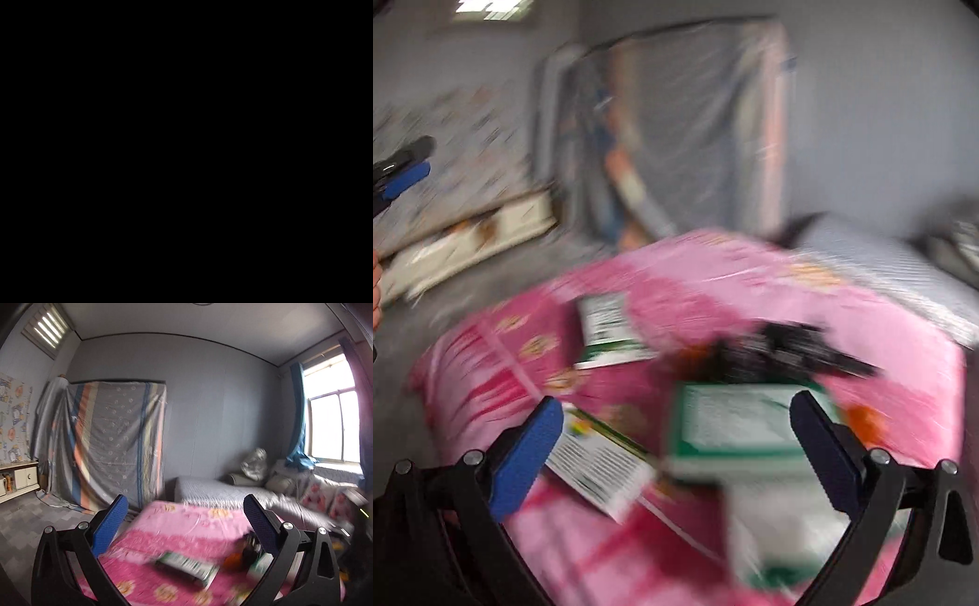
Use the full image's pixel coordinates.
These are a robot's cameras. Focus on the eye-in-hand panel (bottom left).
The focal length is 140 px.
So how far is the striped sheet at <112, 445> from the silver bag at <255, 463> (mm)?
roughly 1982 millimetres
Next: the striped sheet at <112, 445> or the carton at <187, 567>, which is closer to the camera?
The carton is closer.
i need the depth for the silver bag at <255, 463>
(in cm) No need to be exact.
200 centimetres, roughly.
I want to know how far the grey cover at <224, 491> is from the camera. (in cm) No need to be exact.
Somewhere near 155 centimetres.
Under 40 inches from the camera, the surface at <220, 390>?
no
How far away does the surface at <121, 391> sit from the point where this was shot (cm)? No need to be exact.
145 centimetres from the camera.
